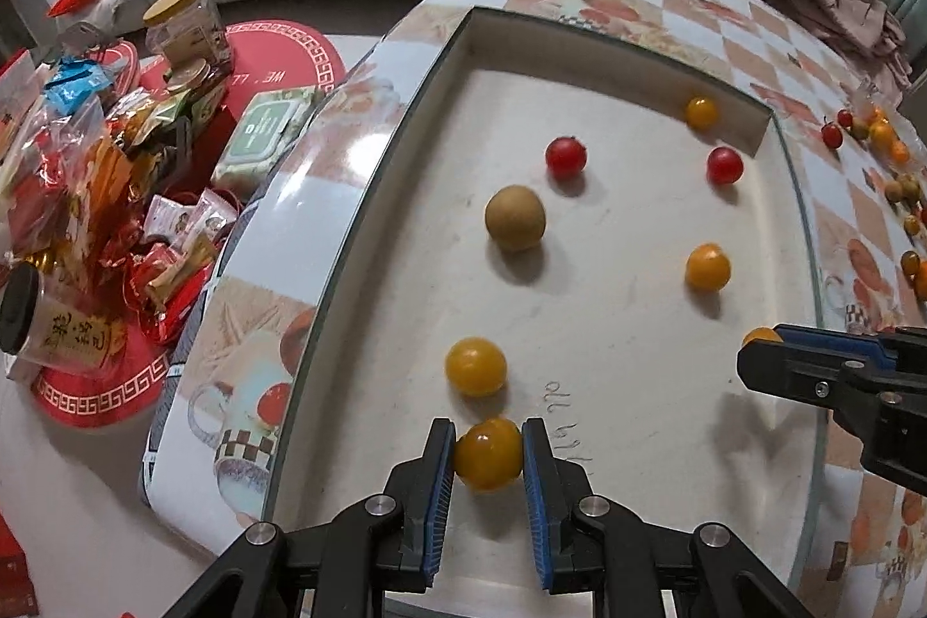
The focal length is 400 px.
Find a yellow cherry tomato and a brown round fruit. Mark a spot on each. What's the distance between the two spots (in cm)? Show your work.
Yellow cherry tomato: pixel (476, 367), depth: about 13.2 cm
Brown round fruit: pixel (514, 218), depth: about 14.6 cm
Difference in the image plane: about 5.7 cm
Depth difference = 14.6 - 13.2 = 1.4 cm
Straight-line distance = sqrt(difference in the image plane^2 + depth difference^2) = sqrt(5.7^2 + 1.4^2) = 5.9 cm
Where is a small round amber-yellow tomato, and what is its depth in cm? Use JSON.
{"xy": [489, 453], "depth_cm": 11.1}
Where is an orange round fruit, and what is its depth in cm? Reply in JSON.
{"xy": [708, 268], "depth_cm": 15.4}
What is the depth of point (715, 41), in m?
0.256
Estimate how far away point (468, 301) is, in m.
0.159
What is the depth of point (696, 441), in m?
0.150
